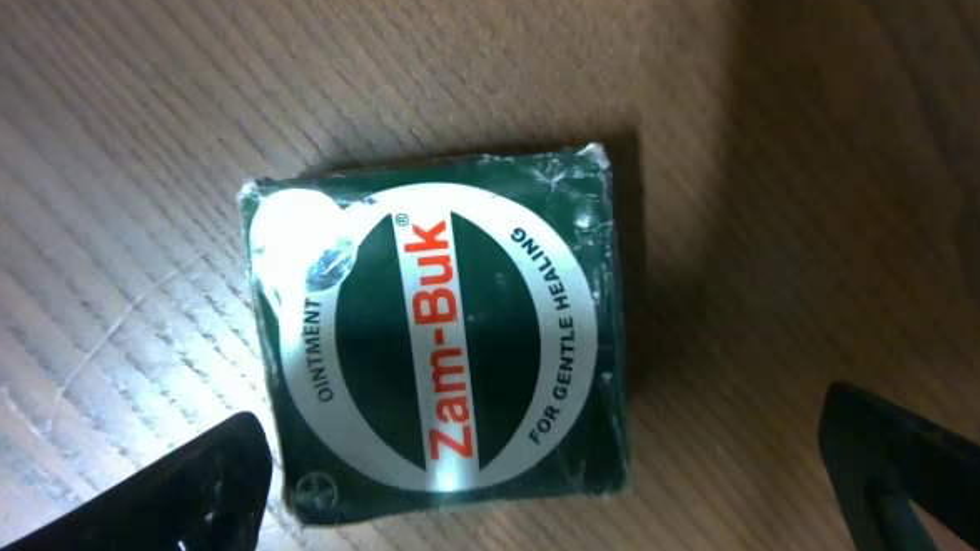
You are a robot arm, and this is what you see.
The distance from the camera to the green packet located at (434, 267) comes out to 4 inches.
To face the green packet head-on, the arm should shift in its camera frame up.
The side of the gripper that the green packet is on is the left.
